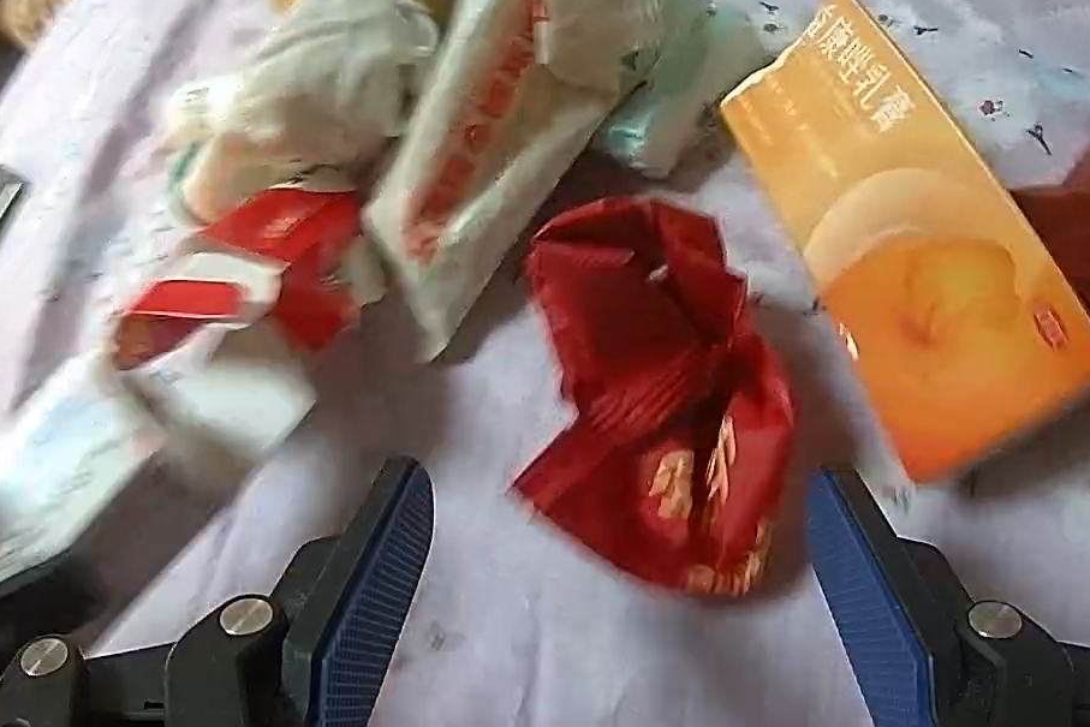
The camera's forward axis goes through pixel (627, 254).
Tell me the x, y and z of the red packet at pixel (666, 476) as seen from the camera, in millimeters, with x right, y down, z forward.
(10, 41, 149)
